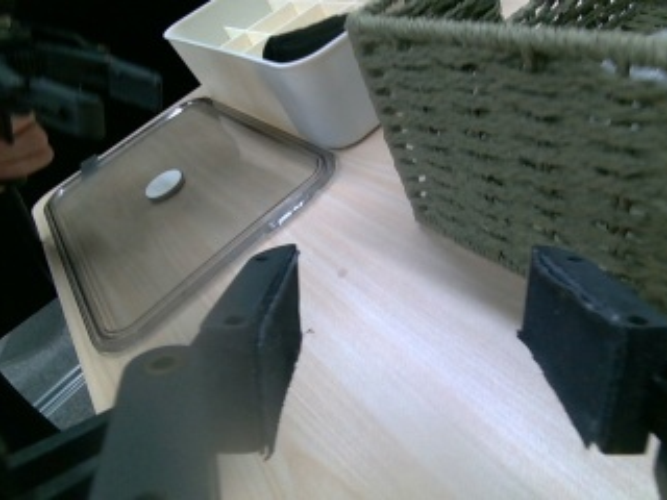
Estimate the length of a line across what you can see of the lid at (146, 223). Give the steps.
True size: about 20.0 cm
Endpoints: (72, 283), (267, 127)
Size in pixels = sqrt((267 - 72)^2 + (283 - 127)^2) = 250 px
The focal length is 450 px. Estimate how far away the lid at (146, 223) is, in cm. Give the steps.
Distance = focal length * true size / size in pixels = 450 * 20.0 / 250 = 36.0 cm
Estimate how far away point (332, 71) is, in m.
0.295
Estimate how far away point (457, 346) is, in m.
0.201
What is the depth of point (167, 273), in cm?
31.3
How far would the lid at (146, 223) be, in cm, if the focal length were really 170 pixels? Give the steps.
Distance = focal length * true size / size in pixels = 170 * 20.0 / 250 = 13.6 cm
